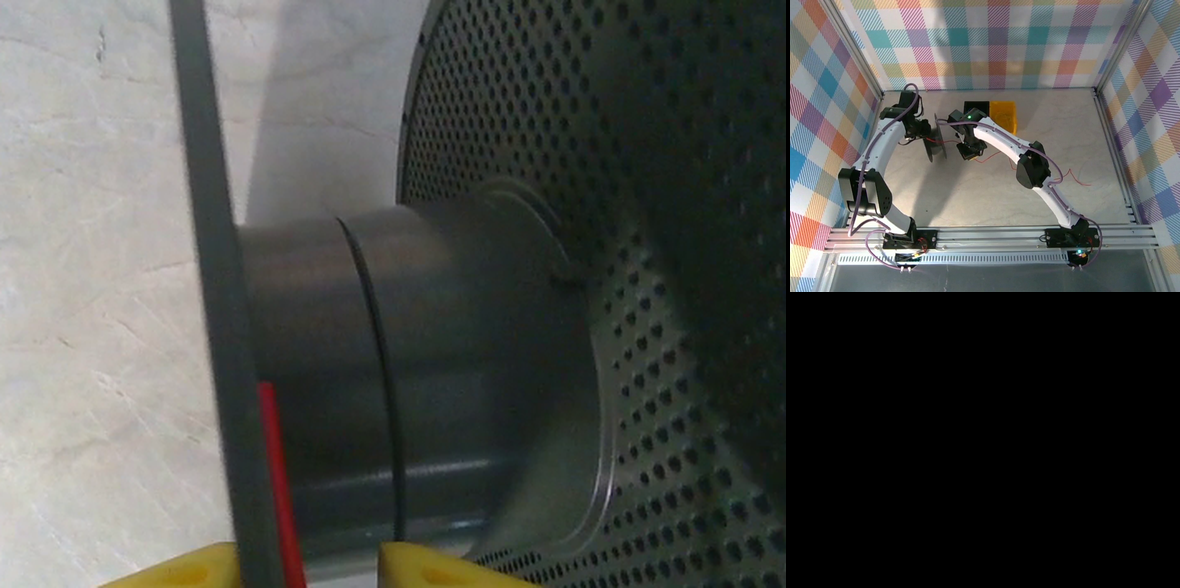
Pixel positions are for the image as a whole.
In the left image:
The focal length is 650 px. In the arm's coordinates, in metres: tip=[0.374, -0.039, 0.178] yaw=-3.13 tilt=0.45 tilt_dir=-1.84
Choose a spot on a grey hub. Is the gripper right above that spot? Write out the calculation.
Grey hub: pixel (452, 382)
Going straight down, the gripper lands at: (293, 515)
Offset right in the picture ≈ 0.030 m
Offset up in the picture ≈ 0.026 m
Picture right, in the arm's axes = (cos(yaw), sin(yaw)) = (cos(-3.13), sin(-3.13)) = (-1.000, -0.012)
Picture up, in the arm's axes = (-sin(yaw), cos(yaw)) = (0.012, -1.000)
Move = offset right × picture right + offset up × picture up = 0.030 × (-1.000, -0.012) + 0.026 × (0.012, -1.000) = (-0.030, -0.026) m
New position = tip + move = (0.374, -0.039) + (-0.030, -0.026) = (0.344, -0.065) m
Length of the move = √((-0.030)² + (-0.026)²) = 0.040 m
Lined up (within 0.02 m)? 0.040 ≥ 0.02, so no
